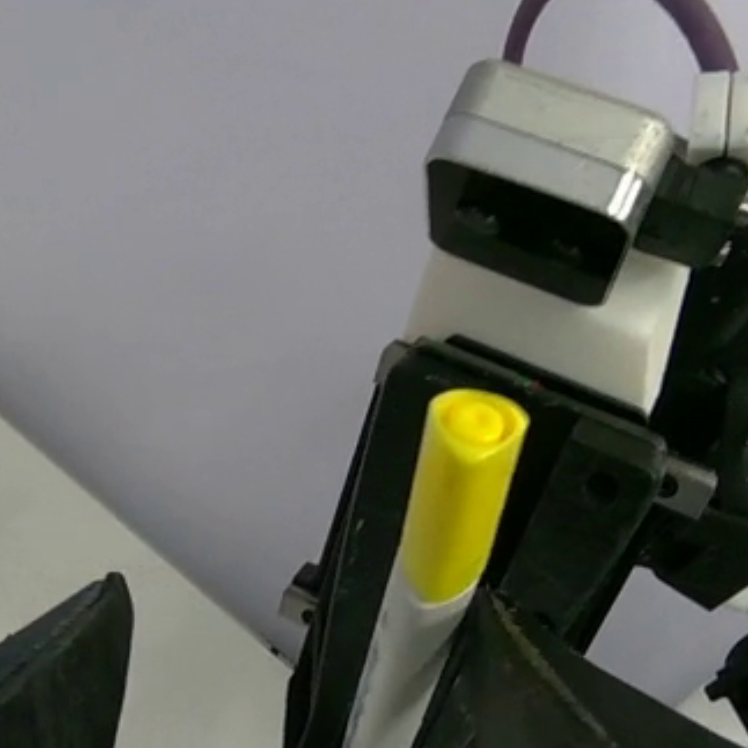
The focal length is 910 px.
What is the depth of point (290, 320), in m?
0.75
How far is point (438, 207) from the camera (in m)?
0.18
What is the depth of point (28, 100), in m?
0.70
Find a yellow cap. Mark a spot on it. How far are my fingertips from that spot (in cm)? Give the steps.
Where the fingertips would meet: at (298, 605), depth ≈ 14.9 cm
Yellow cap: at (473, 427), depth ≈ 11.1 cm
Ahead = object depth - fingertip depth = 11.1 - 14.9 = -3.8 cm
Right of the fingertips ≈ 2.3 cm
Down from the fingertips ≈ -2.6 cm
Straight-line distance = sqrt(ahead^2 + right^2 + down^2) = sqrt((-3.8)^2 + 2.3^2 + (-2.6)^2) = 5.1 cm
